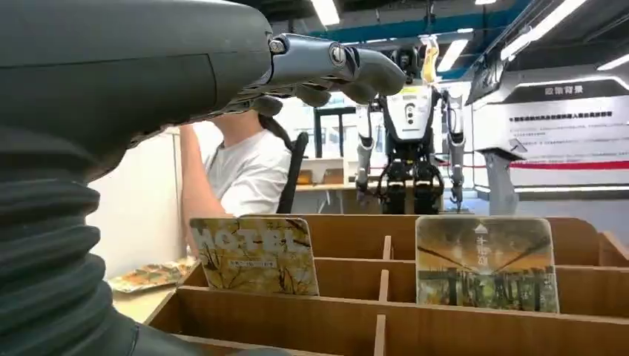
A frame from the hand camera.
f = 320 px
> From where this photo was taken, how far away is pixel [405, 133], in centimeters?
180.3 cm
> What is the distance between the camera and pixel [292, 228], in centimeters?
11.6 cm
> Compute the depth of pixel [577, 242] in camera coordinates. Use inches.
5.5 in
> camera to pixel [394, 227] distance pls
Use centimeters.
15.7 cm
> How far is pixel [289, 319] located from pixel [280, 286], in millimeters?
13 mm
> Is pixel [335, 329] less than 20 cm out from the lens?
Yes
